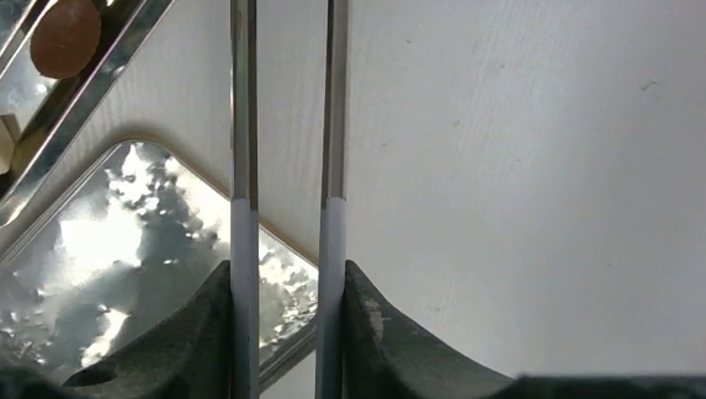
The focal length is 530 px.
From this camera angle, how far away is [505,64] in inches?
11.82

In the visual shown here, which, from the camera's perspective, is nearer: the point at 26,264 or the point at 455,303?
the point at 26,264

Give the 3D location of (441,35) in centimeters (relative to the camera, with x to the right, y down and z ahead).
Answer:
(4.5, -8.5, 28.0)

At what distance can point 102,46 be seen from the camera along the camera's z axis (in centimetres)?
22.4

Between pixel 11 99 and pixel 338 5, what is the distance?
0.523 ft

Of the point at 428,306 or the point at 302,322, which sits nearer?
the point at 302,322

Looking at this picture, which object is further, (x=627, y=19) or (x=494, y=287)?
(x=494, y=287)

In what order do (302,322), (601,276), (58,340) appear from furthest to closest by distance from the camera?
(601,276), (302,322), (58,340)

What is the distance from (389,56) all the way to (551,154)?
0.129 m

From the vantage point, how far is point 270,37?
254mm

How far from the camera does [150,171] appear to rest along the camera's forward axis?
0.265 m

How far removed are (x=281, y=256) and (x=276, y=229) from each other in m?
0.018

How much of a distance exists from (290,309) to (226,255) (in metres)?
0.061

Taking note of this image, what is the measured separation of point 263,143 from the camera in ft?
0.917

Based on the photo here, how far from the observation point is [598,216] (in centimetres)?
38.0

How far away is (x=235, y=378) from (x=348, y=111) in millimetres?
198

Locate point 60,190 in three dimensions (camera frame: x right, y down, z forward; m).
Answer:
(-0.149, -0.005, 0.256)

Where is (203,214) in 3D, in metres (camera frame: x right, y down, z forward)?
(-0.083, 0.009, 0.287)

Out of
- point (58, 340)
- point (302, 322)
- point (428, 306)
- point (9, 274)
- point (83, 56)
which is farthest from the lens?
point (428, 306)

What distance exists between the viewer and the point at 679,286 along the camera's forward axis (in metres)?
0.447

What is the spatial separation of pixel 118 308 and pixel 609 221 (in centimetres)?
32.8

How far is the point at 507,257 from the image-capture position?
375 mm

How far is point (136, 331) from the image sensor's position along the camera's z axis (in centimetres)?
31.2
